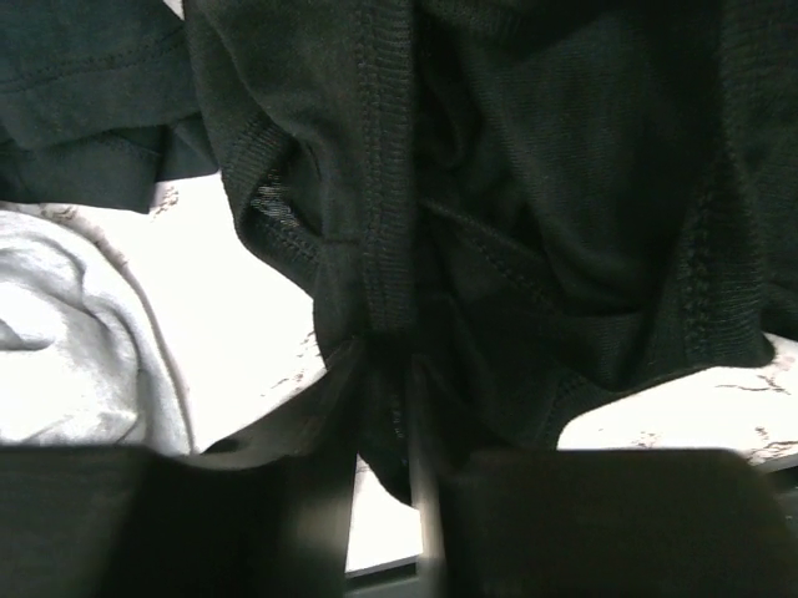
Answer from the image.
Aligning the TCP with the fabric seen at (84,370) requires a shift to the left.
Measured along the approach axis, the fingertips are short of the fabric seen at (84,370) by 0.6 inches.
